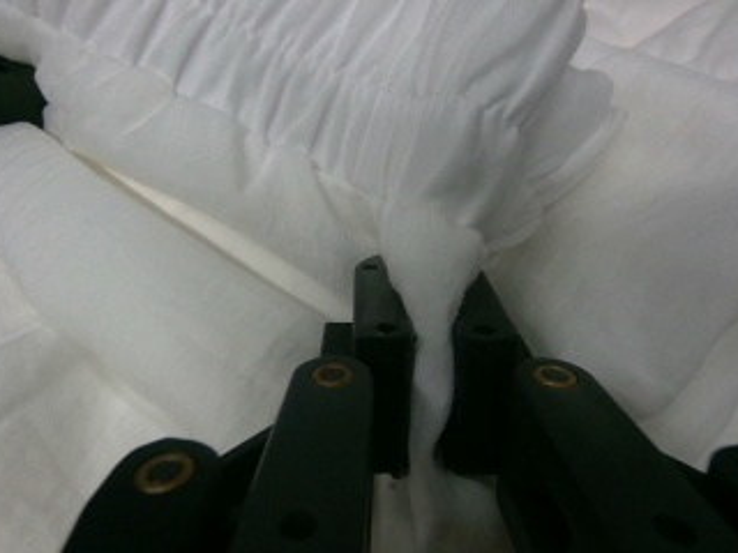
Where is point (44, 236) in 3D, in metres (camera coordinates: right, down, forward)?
(-0.089, -0.011, 0.135)

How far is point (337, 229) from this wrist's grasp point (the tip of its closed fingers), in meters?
0.025

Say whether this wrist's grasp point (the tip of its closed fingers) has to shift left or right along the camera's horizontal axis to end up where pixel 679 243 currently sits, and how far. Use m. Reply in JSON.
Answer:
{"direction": "right", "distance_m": 0.059}

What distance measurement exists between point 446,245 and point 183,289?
6.5 cm

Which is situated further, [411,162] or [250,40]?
[250,40]

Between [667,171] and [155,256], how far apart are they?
129 millimetres

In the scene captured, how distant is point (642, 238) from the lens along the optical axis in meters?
0.111

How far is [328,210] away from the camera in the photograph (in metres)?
0.119

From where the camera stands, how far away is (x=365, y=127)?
0.379 ft

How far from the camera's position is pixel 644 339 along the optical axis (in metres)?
0.099

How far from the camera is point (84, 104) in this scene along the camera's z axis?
150 mm

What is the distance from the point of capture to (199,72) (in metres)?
0.144

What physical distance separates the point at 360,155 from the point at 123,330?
0.222 feet

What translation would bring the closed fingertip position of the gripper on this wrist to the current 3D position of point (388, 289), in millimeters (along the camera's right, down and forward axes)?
(-4, -6, -21)

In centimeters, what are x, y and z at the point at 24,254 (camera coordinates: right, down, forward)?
(-9.4, -0.6, 13.4)

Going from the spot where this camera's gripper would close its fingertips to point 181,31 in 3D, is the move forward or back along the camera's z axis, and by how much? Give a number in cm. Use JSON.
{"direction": "forward", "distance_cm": 3.5}

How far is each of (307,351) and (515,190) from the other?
2.18 inches

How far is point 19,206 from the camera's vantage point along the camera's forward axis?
0.467 feet

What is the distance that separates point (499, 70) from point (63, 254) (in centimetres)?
11.7

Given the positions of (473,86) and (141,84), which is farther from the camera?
(141,84)

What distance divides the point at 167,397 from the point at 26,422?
3.4cm

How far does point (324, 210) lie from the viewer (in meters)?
0.120

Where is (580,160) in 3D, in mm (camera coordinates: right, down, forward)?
(49, -27, 117)

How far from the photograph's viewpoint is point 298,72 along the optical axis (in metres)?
0.132
